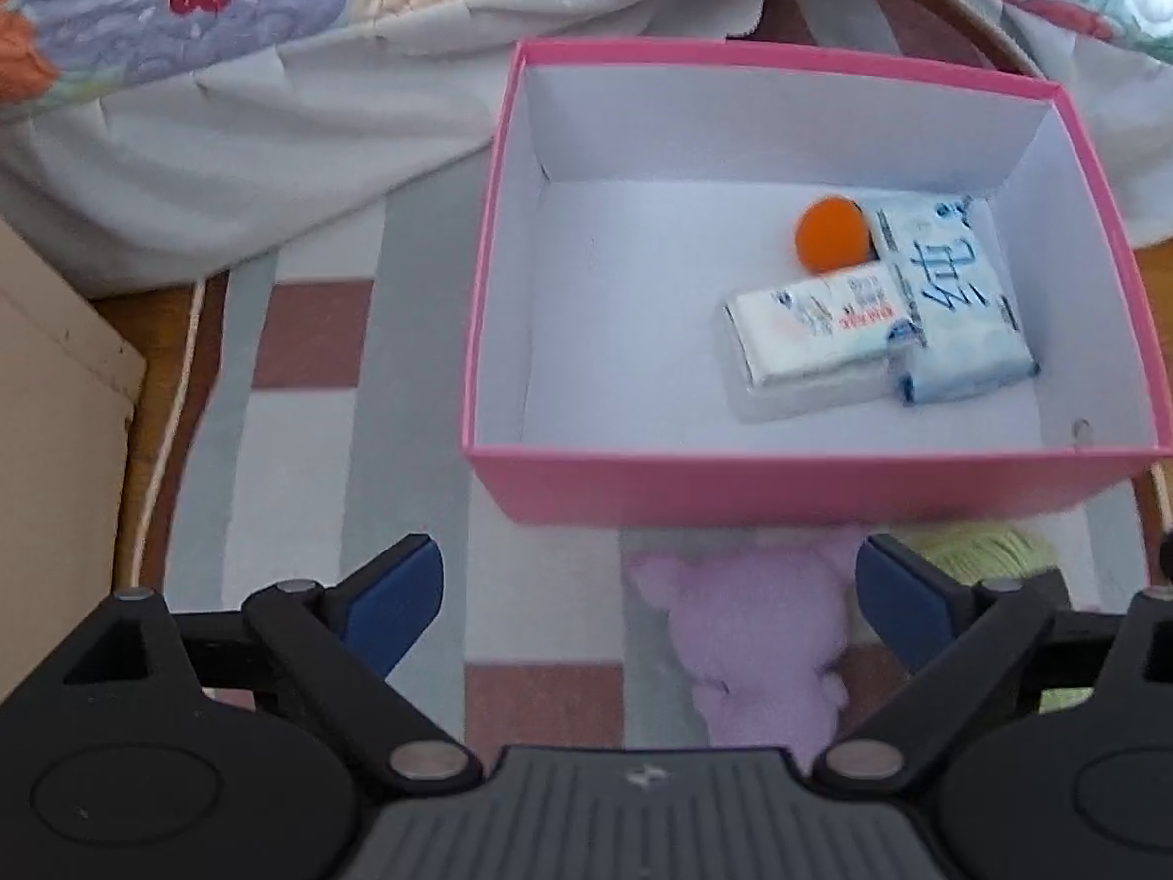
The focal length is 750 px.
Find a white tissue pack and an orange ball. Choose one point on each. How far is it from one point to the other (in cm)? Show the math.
White tissue pack: at (820, 334), depth ≈ 32.2 cm
Orange ball: at (831, 235), depth ≈ 36.8 cm
Difference in the image plane ≈ 5.6 cm
Depth difference = 36.8 - 32.2 = 4.6 cm
Distance = √(difference in the image plane² + depth difference²) = √(5.6² + 4.6²) = 7.2 cm
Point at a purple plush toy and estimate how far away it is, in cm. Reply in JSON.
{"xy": [763, 642], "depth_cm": 28.4}
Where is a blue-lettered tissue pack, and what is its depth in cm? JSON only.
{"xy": [957, 300], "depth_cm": 36.8}
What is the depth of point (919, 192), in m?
0.417
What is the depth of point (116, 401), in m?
0.338
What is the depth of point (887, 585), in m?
0.126
